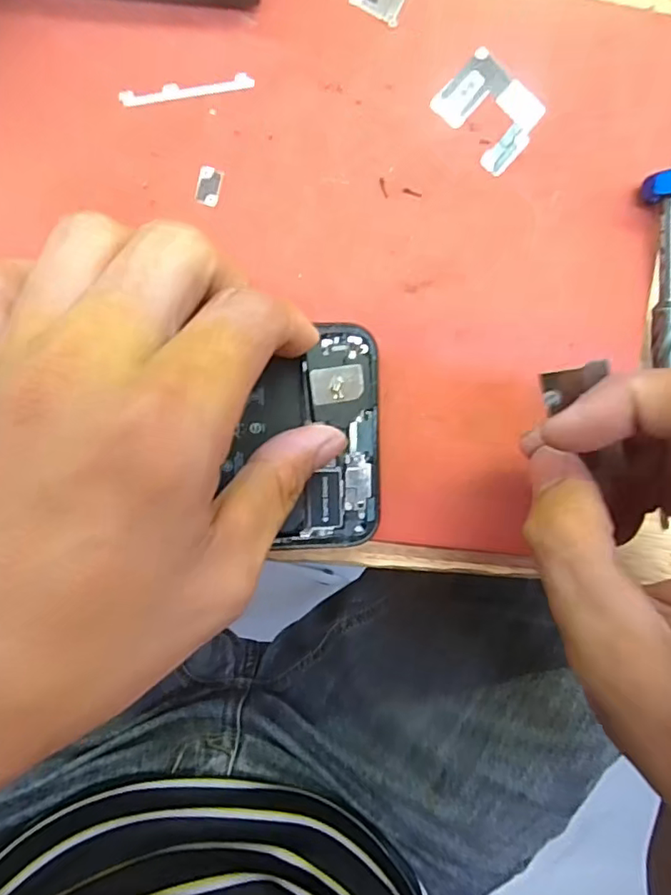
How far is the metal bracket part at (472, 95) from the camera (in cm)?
18.4
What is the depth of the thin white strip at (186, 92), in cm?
17.5
